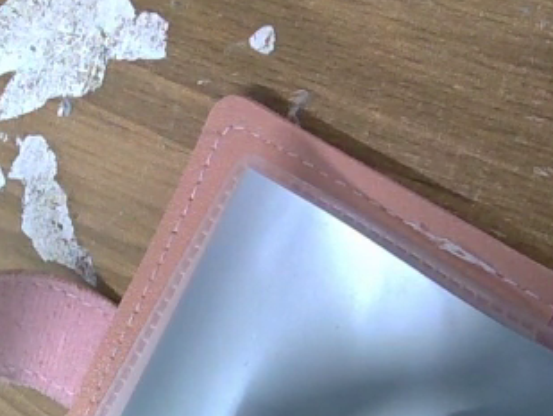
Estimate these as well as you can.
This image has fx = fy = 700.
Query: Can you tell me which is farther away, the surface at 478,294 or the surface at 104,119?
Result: the surface at 104,119
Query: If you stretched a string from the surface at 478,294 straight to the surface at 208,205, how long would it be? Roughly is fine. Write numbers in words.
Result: forty-one millimetres
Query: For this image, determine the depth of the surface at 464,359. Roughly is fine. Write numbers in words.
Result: eighty-eight millimetres
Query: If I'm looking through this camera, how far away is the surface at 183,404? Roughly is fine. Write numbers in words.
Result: one hundred three millimetres
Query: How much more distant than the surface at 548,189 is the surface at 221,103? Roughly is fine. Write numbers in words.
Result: twenty-four millimetres
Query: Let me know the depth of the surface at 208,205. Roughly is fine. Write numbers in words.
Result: one hundred three millimetres
